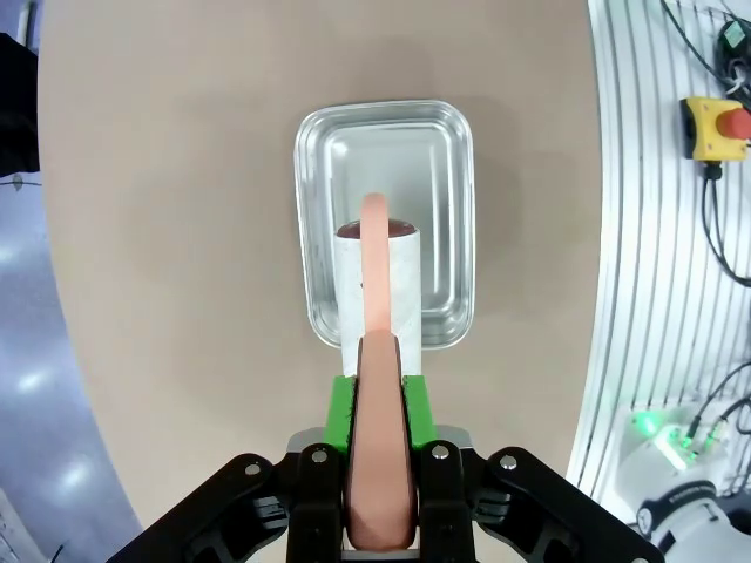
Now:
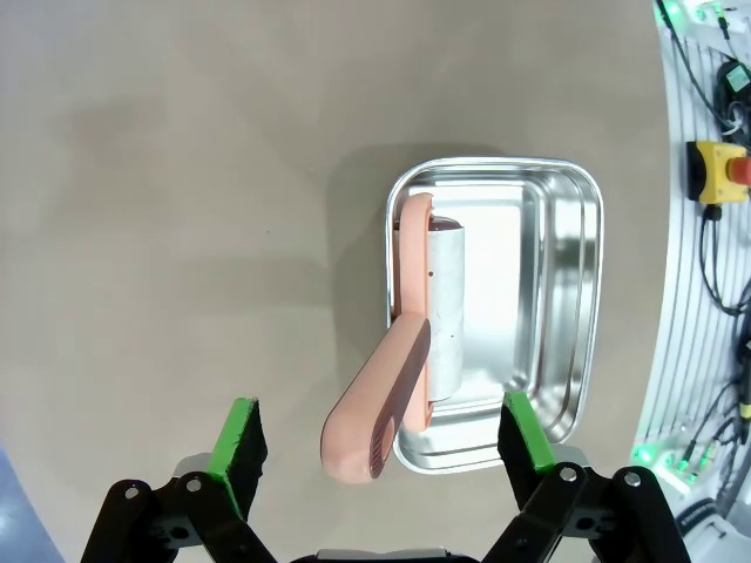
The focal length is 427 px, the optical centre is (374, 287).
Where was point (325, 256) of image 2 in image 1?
[282, 186]
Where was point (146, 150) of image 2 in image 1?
[170, 119]
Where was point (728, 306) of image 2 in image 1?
[743, 277]
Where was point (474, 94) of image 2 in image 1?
[390, 61]
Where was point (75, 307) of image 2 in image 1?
[125, 225]
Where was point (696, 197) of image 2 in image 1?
[691, 155]
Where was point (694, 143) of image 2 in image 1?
[686, 100]
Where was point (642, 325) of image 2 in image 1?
[575, 258]
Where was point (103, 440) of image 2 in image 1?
[136, 324]
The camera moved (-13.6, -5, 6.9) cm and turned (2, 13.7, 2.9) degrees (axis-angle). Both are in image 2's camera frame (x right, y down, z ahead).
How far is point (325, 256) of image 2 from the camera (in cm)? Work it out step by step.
Match in image 1: (282, 186)
Lens distortion: small
With the camera's turn undone = (282, 186) rotated by (-2, -13.7, -2.9) degrees = (163, 201)
Parallax in x = 163 − 325 = -162 px
Pixels from centre = 163 − 374 = -211 px
Depth = (focal length × move right − pixels from centre × move ahead) ÷ parallax = (427 × (-13.6) − (-211) × 6.9) ÷ (-162) = (-5807.2 − (-1455.9)) ÷ (-162) = -4351.3 ÷ (-162) = 26.9 cm
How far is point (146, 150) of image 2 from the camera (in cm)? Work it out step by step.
Match in image 1: (170, 119)
Lens distortion: too large to triangulate
Estimated depth ≈ 23.0 cm
